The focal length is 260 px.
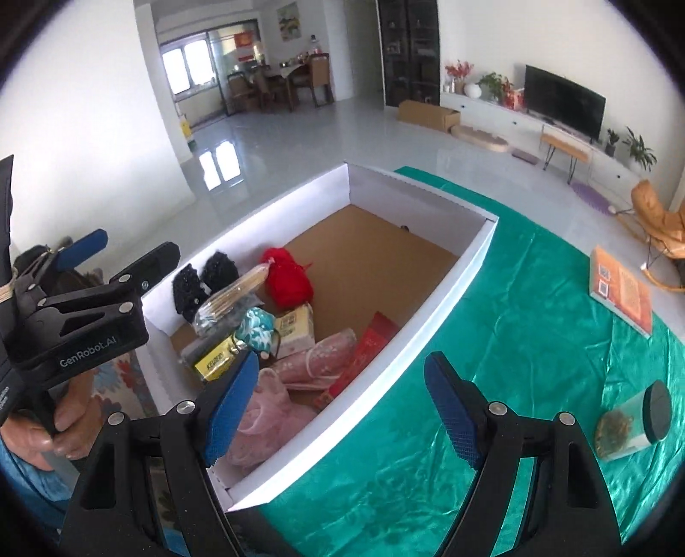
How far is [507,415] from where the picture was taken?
6.1 cm

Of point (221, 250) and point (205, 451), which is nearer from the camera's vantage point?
point (205, 451)

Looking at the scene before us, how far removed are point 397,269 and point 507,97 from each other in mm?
2886

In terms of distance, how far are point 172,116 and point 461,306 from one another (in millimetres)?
3492

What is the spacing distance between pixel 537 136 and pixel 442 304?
2795 mm

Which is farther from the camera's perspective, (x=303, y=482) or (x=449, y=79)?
(x=449, y=79)

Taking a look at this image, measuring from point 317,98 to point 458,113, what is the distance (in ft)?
7.662

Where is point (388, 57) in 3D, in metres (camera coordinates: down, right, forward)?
(-2.898, 0.621, 2.432)

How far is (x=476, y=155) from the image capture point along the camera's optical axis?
1.960m

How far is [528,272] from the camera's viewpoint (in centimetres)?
39.2

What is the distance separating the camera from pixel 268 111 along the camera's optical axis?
3767 millimetres

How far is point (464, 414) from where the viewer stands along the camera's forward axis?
6.7 centimetres

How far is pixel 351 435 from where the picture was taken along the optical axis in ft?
0.879

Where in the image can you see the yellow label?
[213, 359]

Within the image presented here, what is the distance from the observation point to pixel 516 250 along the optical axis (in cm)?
42.9

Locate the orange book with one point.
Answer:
(621, 291)

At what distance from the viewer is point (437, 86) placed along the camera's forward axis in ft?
7.569

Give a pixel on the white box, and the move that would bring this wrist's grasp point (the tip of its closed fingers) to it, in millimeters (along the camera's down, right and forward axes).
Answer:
[428, 313], offset (-7, 86, 120)

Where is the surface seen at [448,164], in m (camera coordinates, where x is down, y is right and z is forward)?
(-0.968, 0.878, 1.872)

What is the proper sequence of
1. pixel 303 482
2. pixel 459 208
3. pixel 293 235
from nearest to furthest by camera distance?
pixel 303 482
pixel 459 208
pixel 293 235
